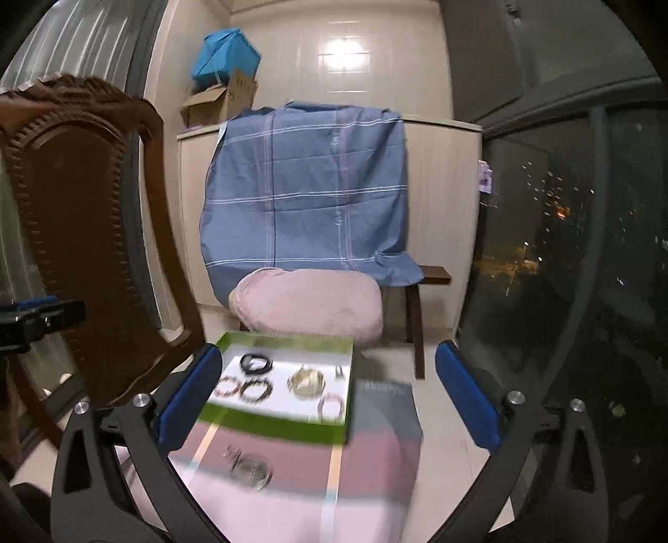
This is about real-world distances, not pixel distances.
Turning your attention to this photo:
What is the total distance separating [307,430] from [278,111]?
1.331m

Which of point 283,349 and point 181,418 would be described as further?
point 283,349

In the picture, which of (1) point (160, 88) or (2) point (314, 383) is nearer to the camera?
(2) point (314, 383)

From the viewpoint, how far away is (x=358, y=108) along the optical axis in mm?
1003

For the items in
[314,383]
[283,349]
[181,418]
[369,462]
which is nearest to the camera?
[181,418]

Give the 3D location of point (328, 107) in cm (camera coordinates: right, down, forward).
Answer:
(-1.1, -84.1, 112.7)

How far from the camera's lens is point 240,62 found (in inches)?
42.74

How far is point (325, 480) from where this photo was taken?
0.267 meters

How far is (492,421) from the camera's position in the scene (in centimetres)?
6.0

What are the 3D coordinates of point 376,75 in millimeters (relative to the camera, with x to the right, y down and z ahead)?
(289, -1221, 1244)

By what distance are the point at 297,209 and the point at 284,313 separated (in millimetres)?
659

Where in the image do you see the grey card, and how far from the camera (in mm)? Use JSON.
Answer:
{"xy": [386, 407], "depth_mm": 396}

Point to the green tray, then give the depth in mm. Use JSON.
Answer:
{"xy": [276, 430], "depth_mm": 321}

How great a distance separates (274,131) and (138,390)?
1.107 m

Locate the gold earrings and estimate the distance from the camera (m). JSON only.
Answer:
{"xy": [340, 372], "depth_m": 0.484}

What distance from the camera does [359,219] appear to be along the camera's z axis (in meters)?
1.105

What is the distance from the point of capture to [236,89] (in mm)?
1151

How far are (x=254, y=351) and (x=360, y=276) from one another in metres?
0.421

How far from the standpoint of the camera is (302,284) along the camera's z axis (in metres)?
0.746

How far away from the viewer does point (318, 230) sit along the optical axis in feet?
3.737
